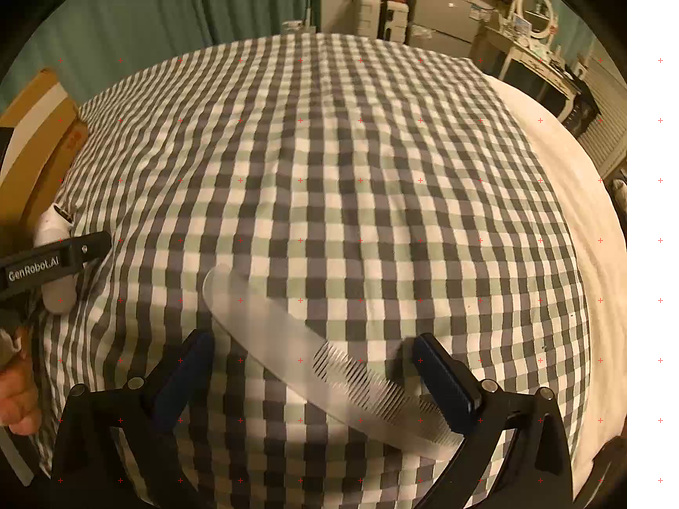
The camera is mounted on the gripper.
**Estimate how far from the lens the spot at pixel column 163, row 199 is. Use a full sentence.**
The spot at pixel column 163, row 199 appears at a camera distance of 10.9cm.

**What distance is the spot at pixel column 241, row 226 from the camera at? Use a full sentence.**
Looking through the camera, the spot at pixel column 241, row 226 is about 10.1cm away.

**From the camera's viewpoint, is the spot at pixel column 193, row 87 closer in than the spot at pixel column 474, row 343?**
No.

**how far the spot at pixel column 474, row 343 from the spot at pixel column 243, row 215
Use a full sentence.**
Taking depth into account, the spot at pixel column 474, row 343 and the spot at pixel column 243, row 215 are 11.9cm apart.

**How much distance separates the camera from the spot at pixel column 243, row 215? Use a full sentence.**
The z-distance from the camera to the spot at pixel column 243, row 215 is 10.3cm.

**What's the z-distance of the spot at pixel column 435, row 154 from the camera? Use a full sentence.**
The distance from the camera to the spot at pixel column 435, row 154 comes out to 11.9cm.

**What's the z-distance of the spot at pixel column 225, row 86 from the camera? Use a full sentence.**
The spot at pixel column 225, row 86 is at a depth of 15.4cm.

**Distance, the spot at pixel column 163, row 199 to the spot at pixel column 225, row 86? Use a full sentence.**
The spot at pixel column 163, row 199 and the spot at pixel column 225, row 86 sit about 12.3cm from each other.

